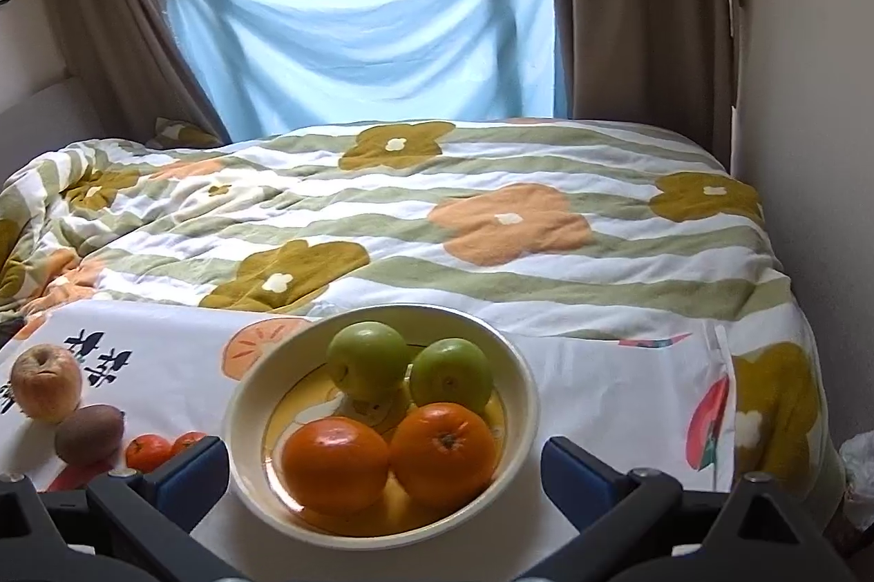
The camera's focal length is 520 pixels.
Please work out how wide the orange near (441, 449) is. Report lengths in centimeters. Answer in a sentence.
The orange near (441, 449) measures 6 cm across.
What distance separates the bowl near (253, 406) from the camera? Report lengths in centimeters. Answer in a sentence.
From where the picture was taken, the bowl near (253, 406) is about 35 cm away.
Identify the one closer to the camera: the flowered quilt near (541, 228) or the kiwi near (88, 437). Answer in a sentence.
Measured from the camera, the closer of the flowered quilt near (541, 228) and the kiwi near (88, 437) is the kiwi.
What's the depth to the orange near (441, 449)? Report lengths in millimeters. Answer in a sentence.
Measured from the camera, the orange near (441, 449) is 265 mm away.
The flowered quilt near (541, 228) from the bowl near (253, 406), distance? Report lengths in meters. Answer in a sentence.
As the crow flies, the flowered quilt near (541, 228) to the bowl near (253, 406) is 0.66 m.
